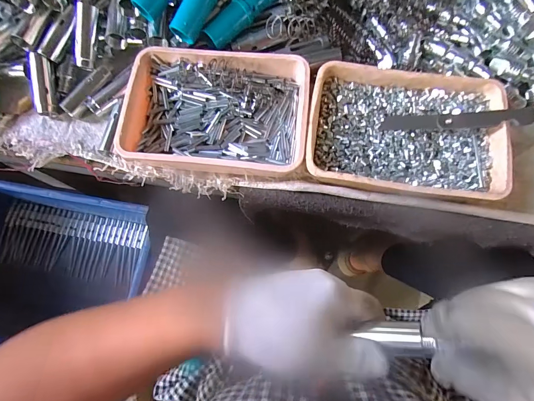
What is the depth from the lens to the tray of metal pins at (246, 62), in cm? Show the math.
Edge pixels: (123, 102), (308, 118)
Real size parallel to the image plane ≈ 20.7 cm
Size in pixels = √((308 - 123)² + (118 - 102)²) = 186 px
Focal length ≈ 310 px
Distance from the camera = focal length · real size / size in pixels = 310 · 20.7 / 186 = 34.5 cm
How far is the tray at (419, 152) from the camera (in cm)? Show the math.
Edge pixels: (308, 122), (511, 148)
Real size parallel to the image plane ≈ 22.1 cm
Size in pixels = √((511 - 308)² + (148 - 122)²) = 205 px
Distance from the camera = focal length · real size / size in pixels = 310 · 22.1 / 205 = 33.4 cm
